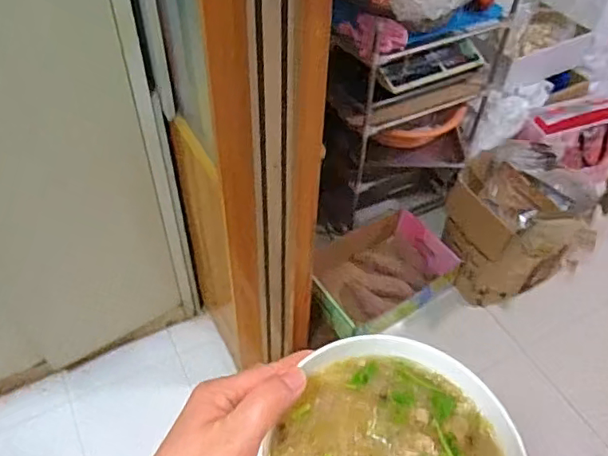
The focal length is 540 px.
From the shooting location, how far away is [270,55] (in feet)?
2.633

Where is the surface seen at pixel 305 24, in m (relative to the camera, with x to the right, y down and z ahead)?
(0.003, -0.298, 0.797)

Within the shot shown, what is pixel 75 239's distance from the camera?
132.7cm

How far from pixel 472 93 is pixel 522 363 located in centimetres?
79.6

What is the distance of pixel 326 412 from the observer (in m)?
0.329

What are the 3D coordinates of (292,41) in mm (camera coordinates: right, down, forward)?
(-17, -276, 804)

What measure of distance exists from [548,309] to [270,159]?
1.131 meters

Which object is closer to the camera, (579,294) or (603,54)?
(579,294)

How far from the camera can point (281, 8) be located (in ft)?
2.491

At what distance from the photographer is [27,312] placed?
1.372 meters

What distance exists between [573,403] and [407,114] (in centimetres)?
91.1

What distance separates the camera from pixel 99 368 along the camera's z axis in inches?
59.53

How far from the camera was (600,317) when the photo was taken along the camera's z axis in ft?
5.228

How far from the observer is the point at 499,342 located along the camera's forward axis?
163.7cm

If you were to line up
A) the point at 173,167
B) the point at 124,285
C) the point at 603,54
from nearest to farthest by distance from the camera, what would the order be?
the point at 173,167
the point at 124,285
the point at 603,54

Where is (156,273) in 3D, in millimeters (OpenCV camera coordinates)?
(-394, 121, 1459)

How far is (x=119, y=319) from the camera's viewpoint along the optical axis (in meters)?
1.479

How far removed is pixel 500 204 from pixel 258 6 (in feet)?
3.564

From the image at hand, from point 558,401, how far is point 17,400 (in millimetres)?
1456

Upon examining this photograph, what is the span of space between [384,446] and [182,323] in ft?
4.430

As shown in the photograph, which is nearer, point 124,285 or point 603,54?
point 124,285

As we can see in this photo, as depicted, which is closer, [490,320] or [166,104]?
[166,104]

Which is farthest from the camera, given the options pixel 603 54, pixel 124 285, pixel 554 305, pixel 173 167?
pixel 603 54
